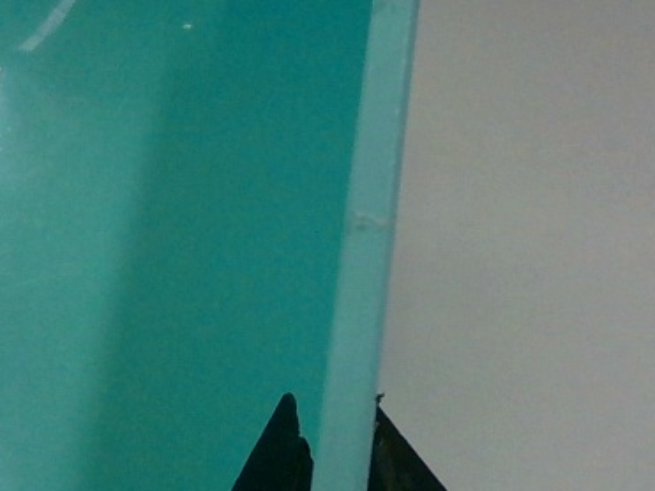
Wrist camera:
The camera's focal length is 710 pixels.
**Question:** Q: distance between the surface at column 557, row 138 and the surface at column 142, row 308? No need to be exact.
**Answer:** 0.24 m.

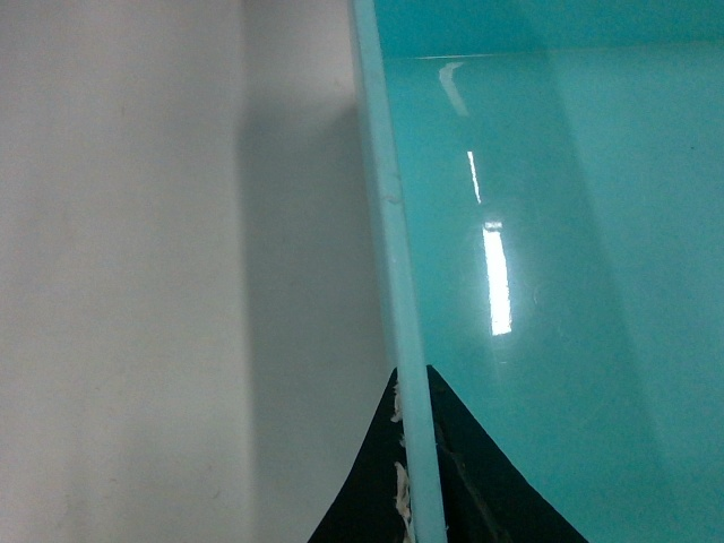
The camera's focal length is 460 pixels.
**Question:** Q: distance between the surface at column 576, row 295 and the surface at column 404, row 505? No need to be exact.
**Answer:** 0.13 m.

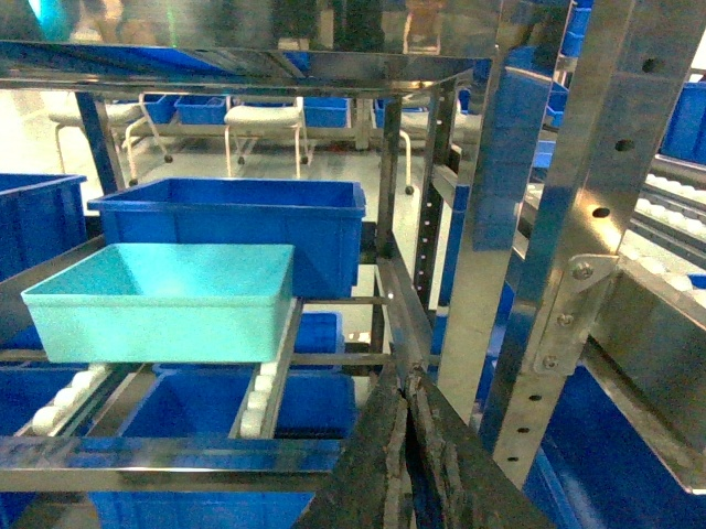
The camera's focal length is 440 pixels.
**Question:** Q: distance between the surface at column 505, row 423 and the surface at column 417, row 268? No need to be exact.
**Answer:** 0.71 m.

